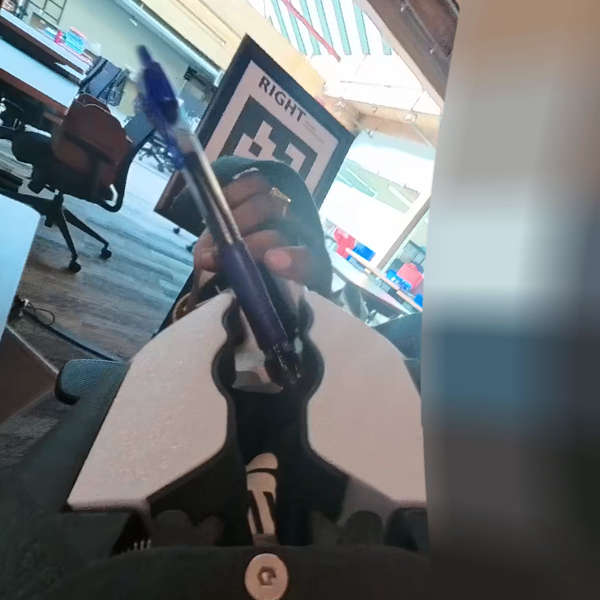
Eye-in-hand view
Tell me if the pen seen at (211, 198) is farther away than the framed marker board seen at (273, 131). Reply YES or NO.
NO

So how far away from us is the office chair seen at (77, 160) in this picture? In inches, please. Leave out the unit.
69.4

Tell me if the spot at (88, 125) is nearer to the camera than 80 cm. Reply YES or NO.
NO

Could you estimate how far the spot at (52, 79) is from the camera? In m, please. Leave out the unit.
1.802

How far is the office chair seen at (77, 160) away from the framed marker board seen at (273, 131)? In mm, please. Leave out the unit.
1588

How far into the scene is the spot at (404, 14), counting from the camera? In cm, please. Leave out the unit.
423.5

